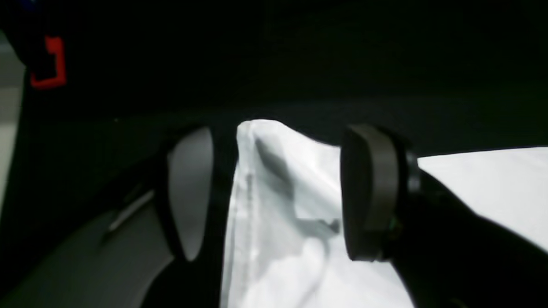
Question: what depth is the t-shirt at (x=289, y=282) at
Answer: 226 millimeters

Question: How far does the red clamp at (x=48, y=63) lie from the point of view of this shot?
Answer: 324 millimeters

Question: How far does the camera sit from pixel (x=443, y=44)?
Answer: 298 millimeters

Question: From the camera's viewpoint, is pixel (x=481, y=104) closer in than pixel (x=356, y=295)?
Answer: No

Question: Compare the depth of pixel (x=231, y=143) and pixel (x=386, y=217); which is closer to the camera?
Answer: Pixel (x=386, y=217)

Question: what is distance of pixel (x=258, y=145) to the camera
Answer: 266 millimeters

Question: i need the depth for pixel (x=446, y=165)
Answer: 248 millimeters

